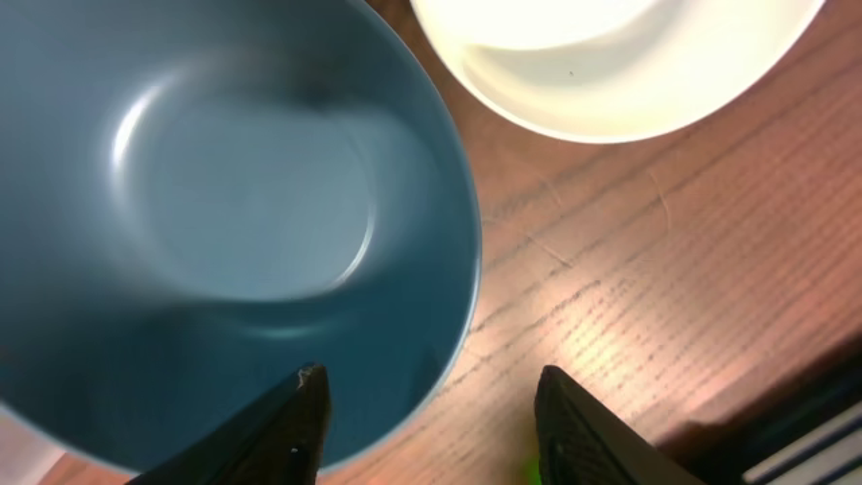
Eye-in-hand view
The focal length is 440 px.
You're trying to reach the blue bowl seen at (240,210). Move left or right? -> Left, that's it.
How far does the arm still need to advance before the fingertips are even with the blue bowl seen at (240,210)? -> 0.101 metres ahead.
